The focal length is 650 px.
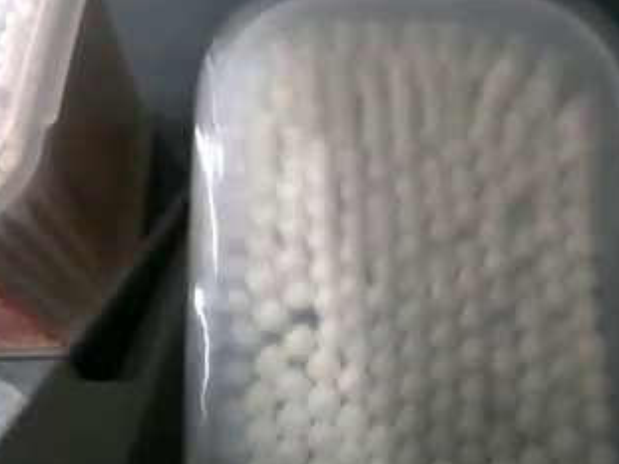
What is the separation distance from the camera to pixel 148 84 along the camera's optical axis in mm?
226

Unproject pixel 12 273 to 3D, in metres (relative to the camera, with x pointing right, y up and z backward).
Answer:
(-0.056, -0.008, -0.127)

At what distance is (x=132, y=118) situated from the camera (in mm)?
177

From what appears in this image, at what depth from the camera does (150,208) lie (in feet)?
0.663

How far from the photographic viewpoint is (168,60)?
231mm

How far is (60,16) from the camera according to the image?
0.407 ft

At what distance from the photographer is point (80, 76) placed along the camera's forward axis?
13.2 centimetres

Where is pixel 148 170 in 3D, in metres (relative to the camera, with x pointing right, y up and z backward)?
(-0.049, 0.019, -0.201)

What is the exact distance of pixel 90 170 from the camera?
0.473 feet

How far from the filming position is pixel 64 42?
4.88 inches

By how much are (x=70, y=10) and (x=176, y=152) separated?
87 millimetres
